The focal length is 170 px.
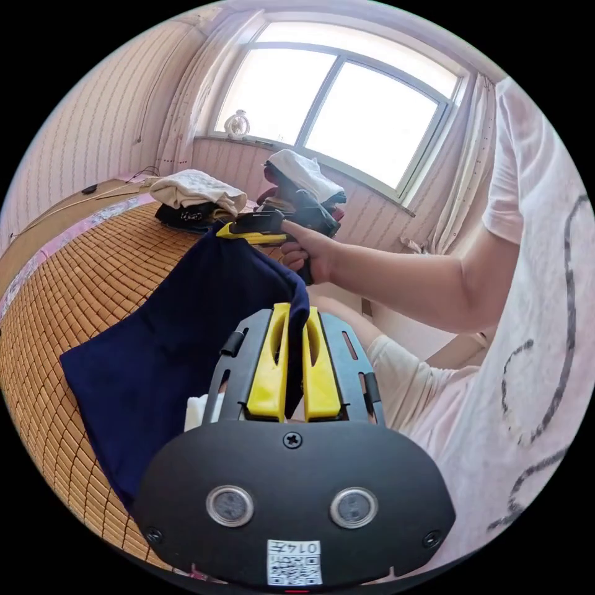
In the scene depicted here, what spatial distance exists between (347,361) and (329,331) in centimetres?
2.2

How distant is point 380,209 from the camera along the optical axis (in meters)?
1.53

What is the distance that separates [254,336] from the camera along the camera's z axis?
0.09 m

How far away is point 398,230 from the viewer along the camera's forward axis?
1619mm

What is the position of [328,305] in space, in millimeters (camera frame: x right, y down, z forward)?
(78, 5, 462)

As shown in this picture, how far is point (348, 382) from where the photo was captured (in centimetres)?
7.0

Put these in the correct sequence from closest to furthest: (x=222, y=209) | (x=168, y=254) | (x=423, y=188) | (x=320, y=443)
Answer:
(x=320, y=443) < (x=168, y=254) < (x=222, y=209) < (x=423, y=188)

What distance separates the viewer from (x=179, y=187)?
48.0 centimetres

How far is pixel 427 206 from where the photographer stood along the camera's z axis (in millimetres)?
1366

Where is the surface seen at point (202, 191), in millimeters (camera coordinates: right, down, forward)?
(-373, -432, 525)

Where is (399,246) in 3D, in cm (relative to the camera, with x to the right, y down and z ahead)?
(112.6, -64.9, 171.7)

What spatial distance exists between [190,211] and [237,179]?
60.09 inches

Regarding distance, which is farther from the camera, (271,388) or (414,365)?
(414,365)

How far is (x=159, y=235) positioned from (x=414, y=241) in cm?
220.2

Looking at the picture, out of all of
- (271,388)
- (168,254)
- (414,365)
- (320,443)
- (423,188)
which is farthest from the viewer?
(423,188)

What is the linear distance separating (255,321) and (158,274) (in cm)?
50.9

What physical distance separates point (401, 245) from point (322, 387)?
2.11 m

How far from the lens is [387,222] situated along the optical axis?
1595 mm

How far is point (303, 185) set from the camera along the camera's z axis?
595 millimetres

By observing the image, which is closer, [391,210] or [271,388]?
[271,388]

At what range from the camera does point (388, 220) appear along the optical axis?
5.185ft

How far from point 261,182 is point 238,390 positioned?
2076 millimetres

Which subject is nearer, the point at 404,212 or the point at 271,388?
the point at 271,388
